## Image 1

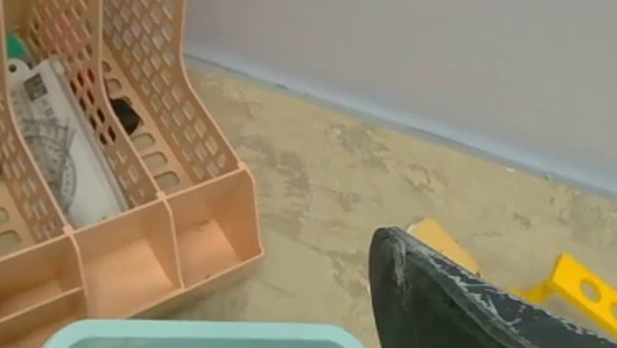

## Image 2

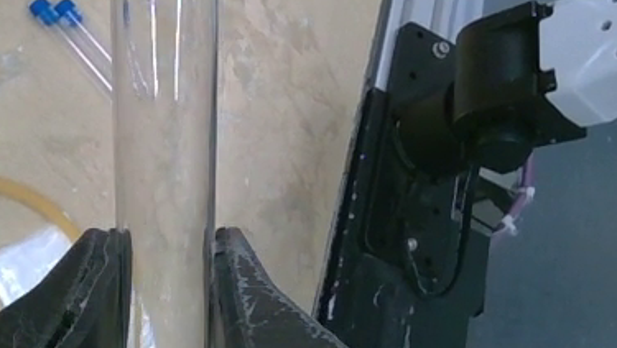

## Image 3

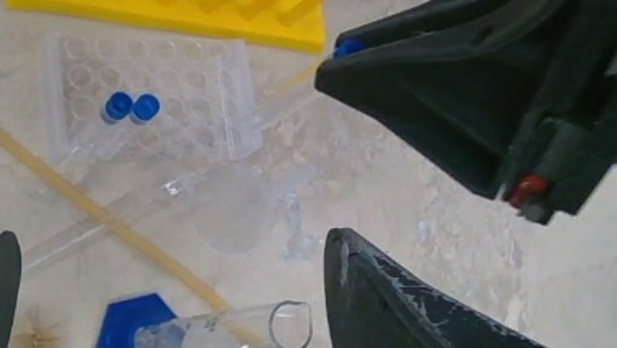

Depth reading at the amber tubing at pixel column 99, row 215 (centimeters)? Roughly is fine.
Approx. 41 cm

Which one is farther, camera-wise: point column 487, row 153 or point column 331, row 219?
Point column 331, row 219

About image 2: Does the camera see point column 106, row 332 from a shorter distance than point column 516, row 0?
Yep

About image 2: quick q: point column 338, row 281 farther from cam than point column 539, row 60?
Yep

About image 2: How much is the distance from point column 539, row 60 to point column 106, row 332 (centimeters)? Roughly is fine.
Approx. 37 cm

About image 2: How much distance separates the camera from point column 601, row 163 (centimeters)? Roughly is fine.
Approx. 67 cm

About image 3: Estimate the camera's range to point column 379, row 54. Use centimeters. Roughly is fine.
Approx. 26 cm

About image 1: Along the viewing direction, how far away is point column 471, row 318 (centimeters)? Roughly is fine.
Approx. 10 cm

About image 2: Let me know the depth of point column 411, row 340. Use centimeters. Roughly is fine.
Approx. 51 cm

